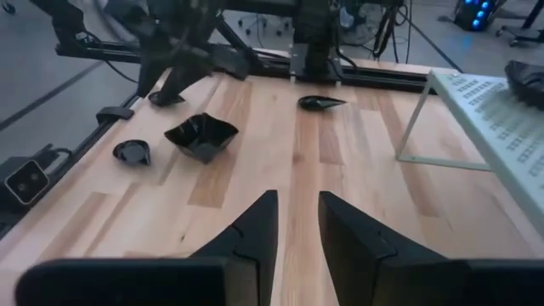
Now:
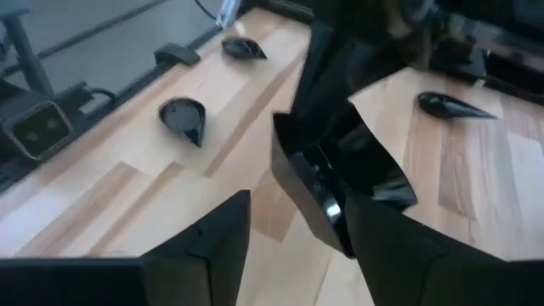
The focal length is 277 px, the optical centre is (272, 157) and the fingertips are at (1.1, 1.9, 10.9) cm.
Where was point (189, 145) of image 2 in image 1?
[141, 170]
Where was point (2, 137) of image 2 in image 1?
[3, 190]
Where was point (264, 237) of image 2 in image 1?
[209, 208]
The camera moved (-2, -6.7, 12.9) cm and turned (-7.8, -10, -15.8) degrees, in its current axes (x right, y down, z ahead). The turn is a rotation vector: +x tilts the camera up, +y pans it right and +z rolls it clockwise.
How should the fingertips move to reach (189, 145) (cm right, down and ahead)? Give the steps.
In image 1: (141, 170)
Lens distortion: small
Without the rotation = (141, 170) rotated by (7.8, 10, 15.8) degrees = (201, 105)
Disparity in y = 105 − 145 = -40 px
Pixels from centre = 105 − 157 = -52 px
Depth = (focal length × move down − pixels from centre × move ahead) / disparity = (277 × (-6.7) − (-52) × 12.9) / (-40) = (-1855.9 − (-670.8)) / (-40) = -1185.1 / (-40) = 29.6 cm
Right of the camera ≈ -9.0 cm
Down from the camera ≈ -1.3 cm
Offset = (right, down, depth) − fingertips = (-9.0, -1.3, 29.6) − (1.1, 1.9, 10.9) = (-10.1, -3.2, 18.7) cm
Is that point where the fingertips would close? no
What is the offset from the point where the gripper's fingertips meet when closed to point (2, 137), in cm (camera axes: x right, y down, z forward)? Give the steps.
In image 1: (3, 190)
Lens distortion: small
Without the rotation = (3, 190) rotated by (7.8, 10, 15.8) degrees = (87, 92)
Disparity in x = 87 − 2 = 85 px
Pixels from centre = 87 − 272 = -185 px
Depth = (focal length × move right − pixels from centre × move ahead) / disparity = (277 × (-2) − (-185) × 12.9) / 85 = (-554 − (-2386.5)) / 85 = 1832.5 / 85 = 21.6 cm
Right of the camera ≈ -21.3 cm
Down from the camera ≈ -1.6 cm
Offset = (right, down, depth) − fingertips = (-21.3, -1.6, 21.6) − (1.1, 1.9, 10.9) = (-22.4, -3.5, 10.7) cm
Is that point where the fingertips would close? no
